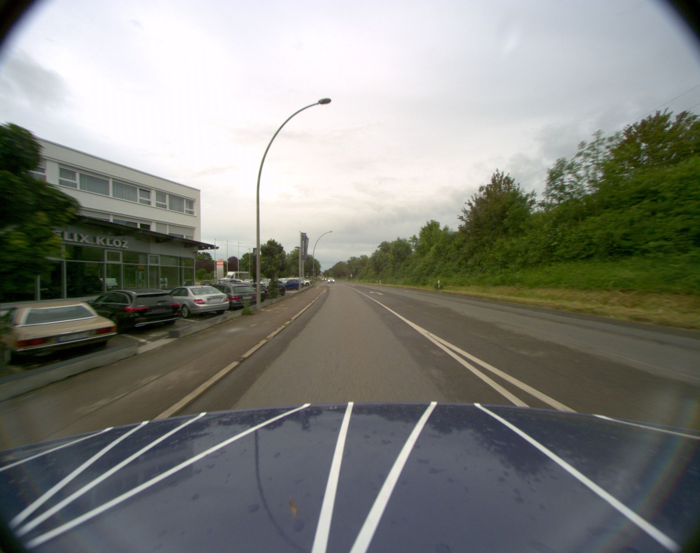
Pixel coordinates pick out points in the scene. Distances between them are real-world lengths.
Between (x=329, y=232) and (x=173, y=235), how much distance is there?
2460 cm

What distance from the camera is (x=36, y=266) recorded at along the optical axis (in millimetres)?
4517

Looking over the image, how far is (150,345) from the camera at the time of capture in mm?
7544

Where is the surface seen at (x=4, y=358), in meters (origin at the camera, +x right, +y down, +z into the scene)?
(-7.89, 1.81, 5.59)

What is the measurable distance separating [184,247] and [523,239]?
29.3 m

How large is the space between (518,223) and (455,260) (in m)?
8.98

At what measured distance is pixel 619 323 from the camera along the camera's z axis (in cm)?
765

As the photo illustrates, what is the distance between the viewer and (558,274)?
12.4 metres

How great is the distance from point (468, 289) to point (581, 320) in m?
11.9

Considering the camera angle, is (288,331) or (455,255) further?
(455,255)

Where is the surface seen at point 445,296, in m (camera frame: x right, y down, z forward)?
(7.12, 1.29, 18.64)

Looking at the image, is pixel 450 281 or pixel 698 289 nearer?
pixel 698 289

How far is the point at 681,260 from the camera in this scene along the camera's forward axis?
8.16 meters

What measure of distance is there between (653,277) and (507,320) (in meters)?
5.34

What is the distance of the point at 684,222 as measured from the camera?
8.77 metres

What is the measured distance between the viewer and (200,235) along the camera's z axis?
26.0m

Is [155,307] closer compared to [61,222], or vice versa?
[61,222]

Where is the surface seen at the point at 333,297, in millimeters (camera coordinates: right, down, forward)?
(-1478, 1575, 20908)

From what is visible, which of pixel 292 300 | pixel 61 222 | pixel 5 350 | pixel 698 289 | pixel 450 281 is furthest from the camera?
pixel 450 281

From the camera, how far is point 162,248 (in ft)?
70.6

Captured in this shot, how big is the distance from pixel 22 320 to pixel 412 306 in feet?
43.4

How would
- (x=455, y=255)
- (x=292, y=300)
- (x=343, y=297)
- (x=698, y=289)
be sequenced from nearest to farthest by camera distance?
(x=698, y=289)
(x=292, y=300)
(x=343, y=297)
(x=455, y=255)

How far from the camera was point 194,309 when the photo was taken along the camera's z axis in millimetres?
10648
